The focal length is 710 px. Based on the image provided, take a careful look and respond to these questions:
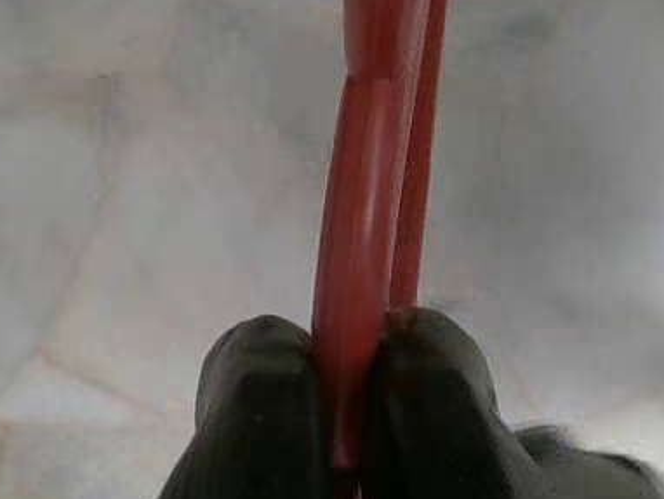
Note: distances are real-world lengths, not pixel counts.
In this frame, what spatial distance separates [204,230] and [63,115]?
0.182m

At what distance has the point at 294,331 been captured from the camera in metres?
0.084

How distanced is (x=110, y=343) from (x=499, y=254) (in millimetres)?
374

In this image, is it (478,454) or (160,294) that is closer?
(478,454)

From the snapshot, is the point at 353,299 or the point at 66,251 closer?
the point at 353,299

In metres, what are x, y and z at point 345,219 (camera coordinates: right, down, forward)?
(0.001, -0.003, 0.082)

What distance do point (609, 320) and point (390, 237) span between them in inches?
23.81

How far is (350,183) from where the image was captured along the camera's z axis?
3.22 inches

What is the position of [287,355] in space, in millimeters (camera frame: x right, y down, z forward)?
(-5, 12, 77)

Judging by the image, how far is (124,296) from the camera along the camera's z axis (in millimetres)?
668

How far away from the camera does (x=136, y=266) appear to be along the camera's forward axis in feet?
2.192

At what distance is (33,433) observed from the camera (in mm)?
671

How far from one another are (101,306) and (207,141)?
7.41 inches

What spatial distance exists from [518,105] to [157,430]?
450mm

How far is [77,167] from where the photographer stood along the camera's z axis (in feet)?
2.223

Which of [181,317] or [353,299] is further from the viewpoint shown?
[181,317]

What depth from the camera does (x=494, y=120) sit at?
2.128 feet

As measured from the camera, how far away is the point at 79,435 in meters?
0.668

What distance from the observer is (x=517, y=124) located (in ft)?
2.124

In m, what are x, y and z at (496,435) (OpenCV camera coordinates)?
(0.016, 0.018, 0.068)

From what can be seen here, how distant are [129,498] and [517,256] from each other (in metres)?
0.432
